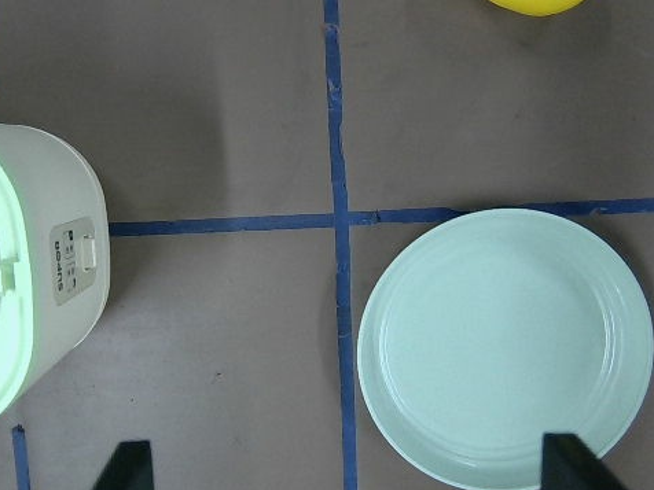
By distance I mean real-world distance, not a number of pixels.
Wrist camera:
> Can you measure point x=96, y=280 to point x=143, y=386?
10.9cm
> Determine the distance from point x=606, y=349 to point x=517, y=76.
20.3cm
> Report the point-to-point distance between the cooker at x=46, y=206 and point x=433, y=103.
26.3cm
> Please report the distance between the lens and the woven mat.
I don't see a woven mat.
